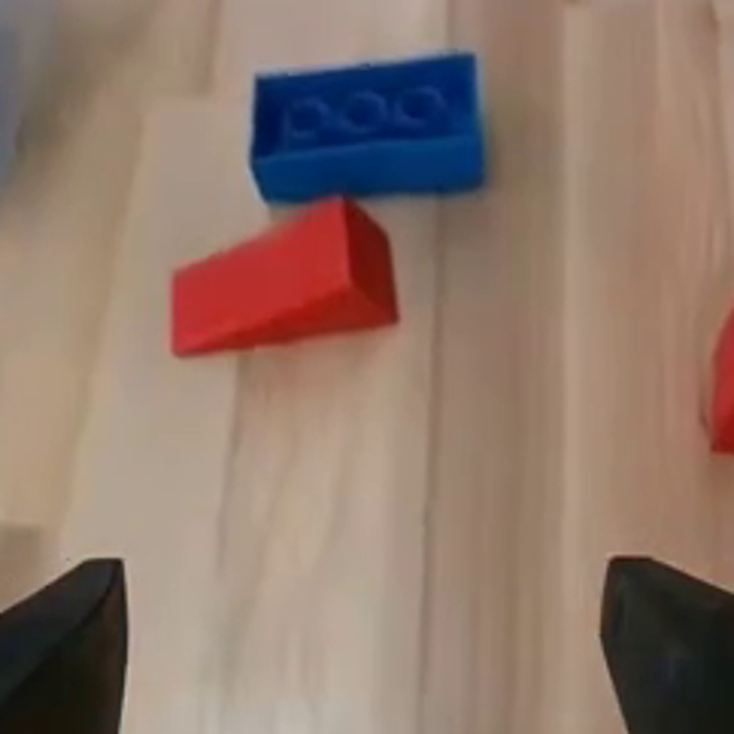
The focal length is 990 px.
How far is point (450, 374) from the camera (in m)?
0.26
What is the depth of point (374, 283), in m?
0.26
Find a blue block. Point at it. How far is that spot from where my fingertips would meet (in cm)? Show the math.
Where the fingertips would meet: pixel (363, 609), depth ≈ 11.0 cm
Blue block: pixel (368, 128), depth ≈ 27.2 cm
Ahead = object depth - fingertip depth = 27.2 - 11.0 = 16.2 cm
Right of the fingertips ≈ 1.7 cm
Down from the fingertips ≈ -10.5 cm
Straight-line distance = sqrt(ahead^2 + right^2 + down^2) = sqrt(16.2^2 + 1.7^2 + (-10.5)^2) = 19.4 cm
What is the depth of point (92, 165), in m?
0.32
